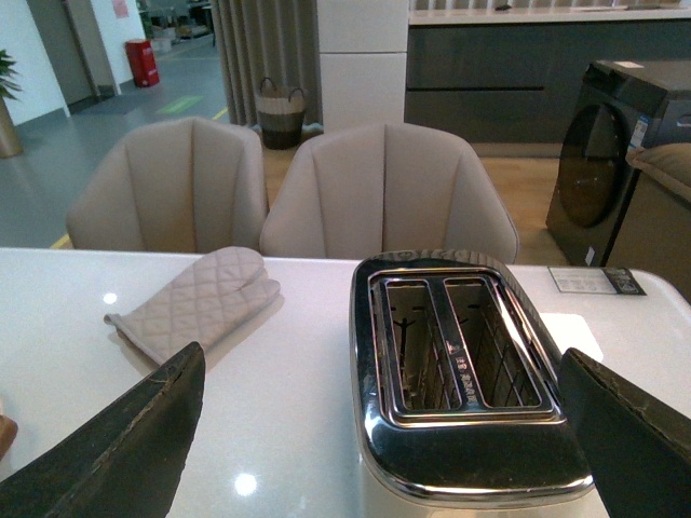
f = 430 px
(1) How big is the depth gap between pixel (542, 269) and pixel (168, 392)?
Options: 37.3cm | 66.3cm
Solution: 66.3cm
(2) How much farther off is the toaster @ (464, 378) than pixel (583, 413)?
Options: 42.0cm | 84.3cm | 21.0cm | 169.0cm
Solution: 21.0cm
(3) What's the camera depth reading for pixel (77, 310)?
Options: 118.3cm | 66.5cm
Solution: 66.5cm
(4) distance from pixel (542, 269) to the toaster @ (464, 378)?
Options: 184.3cm | 79.3cm | 120.8cm | 52.0cm
Solution: 52.0cm
(5) How far from the camera would you say pixel (559, 488) is?
Options: 23.1cm | 12.5cm
Solution: 23.1cm
(6) Checking: how far is pixel (251, 152) from my camera right now?
Options: 50.1cm | 91.4cm
Solution: 91.4cm
